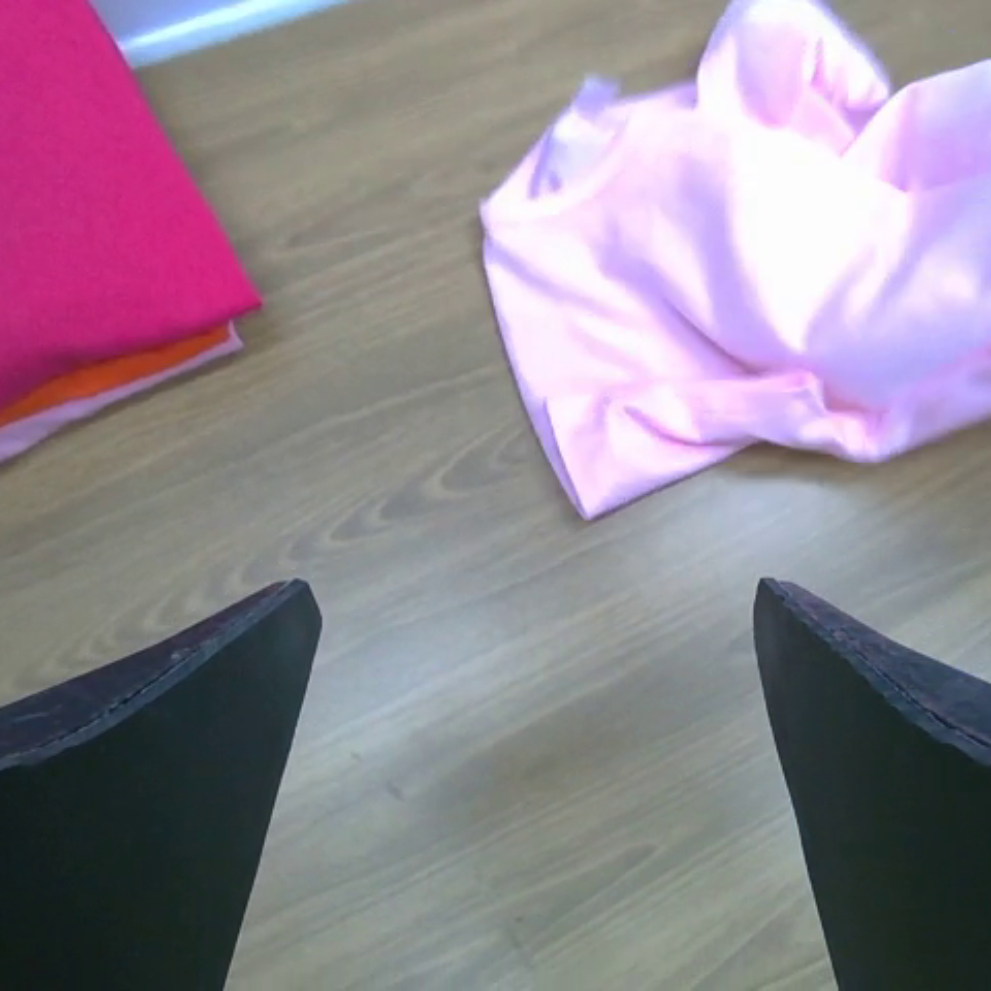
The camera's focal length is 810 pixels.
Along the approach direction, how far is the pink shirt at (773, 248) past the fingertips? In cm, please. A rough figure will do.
30 centimeters.
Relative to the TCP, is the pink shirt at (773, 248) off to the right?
Yes.
